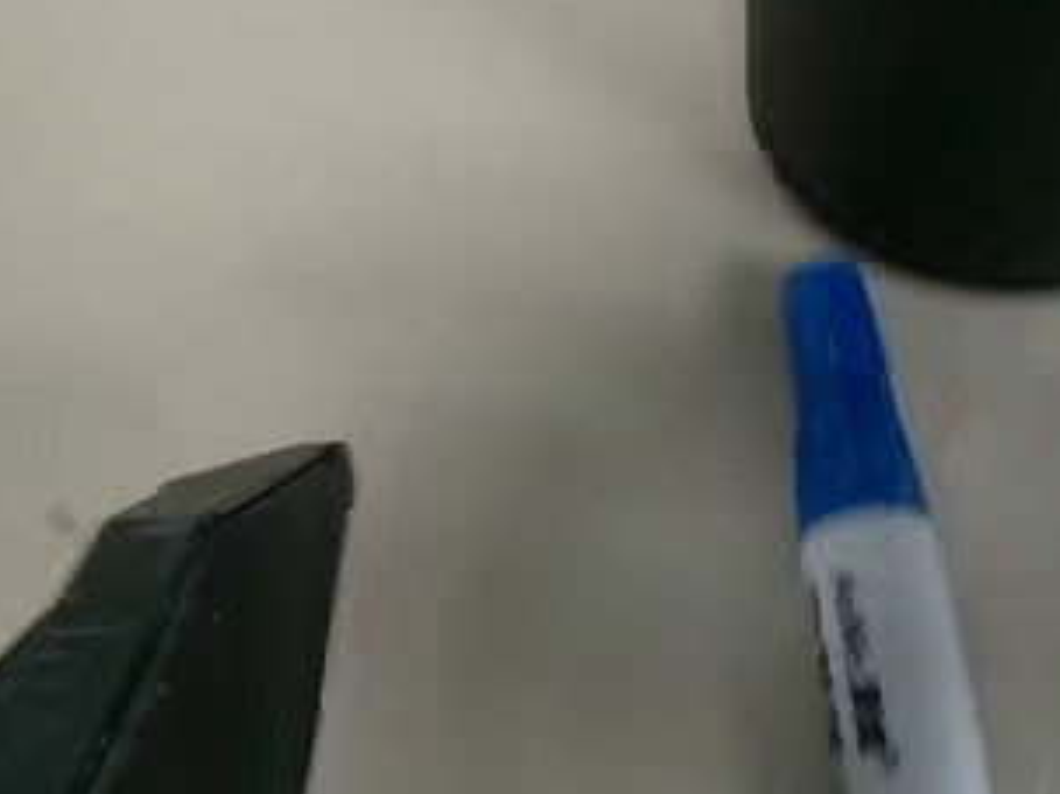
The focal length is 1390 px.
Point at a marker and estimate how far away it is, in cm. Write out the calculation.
Location: (907, 722)
Edge pixels: (833, 721), (971, 698)
Size in pixels = sqrt((971 - 833)^2 + (721 - 698)^2) = 140 px
Actual size: about 1.2 cm
Distance = focal length * actual size / size in pixels = 1390 * 1.2 / 140 = 11.9 cm
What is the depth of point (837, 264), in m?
0.146
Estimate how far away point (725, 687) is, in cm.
13.3
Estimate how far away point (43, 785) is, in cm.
6.1
